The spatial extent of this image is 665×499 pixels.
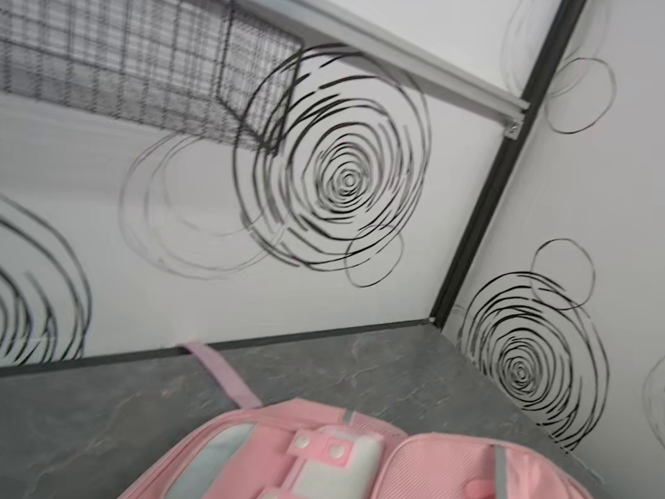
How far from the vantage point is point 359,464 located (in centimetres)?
35.4

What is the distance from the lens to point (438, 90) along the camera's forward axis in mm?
657

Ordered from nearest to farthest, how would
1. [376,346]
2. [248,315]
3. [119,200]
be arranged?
[119,200], [248,315], [376,346]

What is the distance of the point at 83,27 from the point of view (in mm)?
436

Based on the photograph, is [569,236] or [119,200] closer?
[119,200]

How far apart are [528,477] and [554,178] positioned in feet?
1.79

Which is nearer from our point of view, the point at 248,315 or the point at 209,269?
the point at 209,269

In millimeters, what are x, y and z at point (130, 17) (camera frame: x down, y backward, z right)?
(-195, -443, -177)

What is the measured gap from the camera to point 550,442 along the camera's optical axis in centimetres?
60.5

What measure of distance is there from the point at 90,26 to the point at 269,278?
13.45 inches

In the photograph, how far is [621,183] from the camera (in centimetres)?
60.6

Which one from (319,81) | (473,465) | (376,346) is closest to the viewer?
(473,465)

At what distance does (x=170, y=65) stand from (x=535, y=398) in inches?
28.42

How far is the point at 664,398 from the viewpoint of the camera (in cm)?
53.3

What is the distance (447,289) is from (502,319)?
0.13 m

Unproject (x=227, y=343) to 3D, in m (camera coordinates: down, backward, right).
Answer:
(0.132, -0.645, -0.146)

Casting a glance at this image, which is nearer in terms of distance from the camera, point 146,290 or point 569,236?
point 146,290

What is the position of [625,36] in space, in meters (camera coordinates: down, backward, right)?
(-0.312, -0.619, 0.460)

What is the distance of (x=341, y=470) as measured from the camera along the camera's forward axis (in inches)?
13.76

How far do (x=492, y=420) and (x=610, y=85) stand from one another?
0.54 metres

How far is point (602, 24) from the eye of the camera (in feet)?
2.14

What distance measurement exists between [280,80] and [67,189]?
255 millimetres

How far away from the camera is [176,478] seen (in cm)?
34.9
